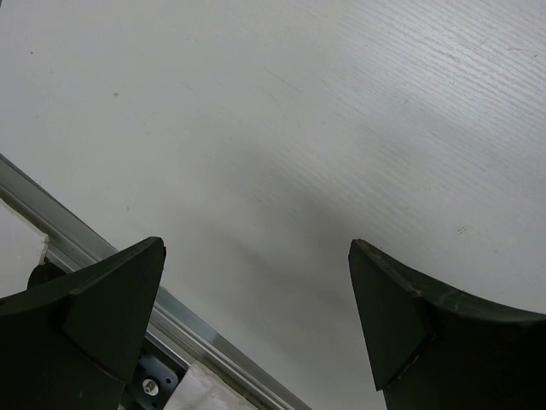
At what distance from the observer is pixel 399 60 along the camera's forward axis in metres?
0.221

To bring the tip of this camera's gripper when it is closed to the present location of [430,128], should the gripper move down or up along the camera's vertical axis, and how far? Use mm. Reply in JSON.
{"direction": "up", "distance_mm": 70}

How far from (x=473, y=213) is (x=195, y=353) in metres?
0.282

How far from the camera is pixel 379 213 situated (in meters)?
0.246

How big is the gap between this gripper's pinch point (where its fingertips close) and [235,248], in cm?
14.4

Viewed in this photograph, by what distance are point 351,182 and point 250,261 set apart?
108mm

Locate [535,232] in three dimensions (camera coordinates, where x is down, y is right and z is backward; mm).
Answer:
(16, 175, -216)

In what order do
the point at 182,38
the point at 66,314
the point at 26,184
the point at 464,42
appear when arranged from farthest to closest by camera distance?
the point at 26,184 → the point at 182,38 → the point at 464,42 → the point at 66,314

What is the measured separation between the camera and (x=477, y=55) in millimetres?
207

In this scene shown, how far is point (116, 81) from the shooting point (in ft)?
0.969

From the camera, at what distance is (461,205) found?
22.7 cm

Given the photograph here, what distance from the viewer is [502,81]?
205 mm

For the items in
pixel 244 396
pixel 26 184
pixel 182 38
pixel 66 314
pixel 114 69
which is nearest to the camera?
pixel 66 314

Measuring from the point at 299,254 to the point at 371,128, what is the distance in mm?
111

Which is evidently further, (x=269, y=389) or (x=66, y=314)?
(x=269, y=389)

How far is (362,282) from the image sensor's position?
129 millimetres

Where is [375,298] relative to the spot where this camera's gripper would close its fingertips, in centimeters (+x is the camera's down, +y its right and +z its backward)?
(1.3, 4.2, 3.8)

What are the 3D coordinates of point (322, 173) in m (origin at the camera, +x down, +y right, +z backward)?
(-0.026, 0.042, -0.253)

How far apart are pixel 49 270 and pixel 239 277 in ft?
0.737

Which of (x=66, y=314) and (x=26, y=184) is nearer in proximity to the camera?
(x=66, y=314)

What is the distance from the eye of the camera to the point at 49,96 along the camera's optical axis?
0.323 metres

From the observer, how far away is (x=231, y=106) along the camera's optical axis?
0.265 meters

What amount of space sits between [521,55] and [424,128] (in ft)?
0.214

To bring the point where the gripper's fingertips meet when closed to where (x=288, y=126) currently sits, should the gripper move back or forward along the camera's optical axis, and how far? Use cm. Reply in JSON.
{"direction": "forward", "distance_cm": 10.5}

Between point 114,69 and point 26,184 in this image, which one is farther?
point 26,184

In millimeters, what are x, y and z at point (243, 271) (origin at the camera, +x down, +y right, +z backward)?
(55, -20, -293)

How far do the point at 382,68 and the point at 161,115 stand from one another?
0.181 meters
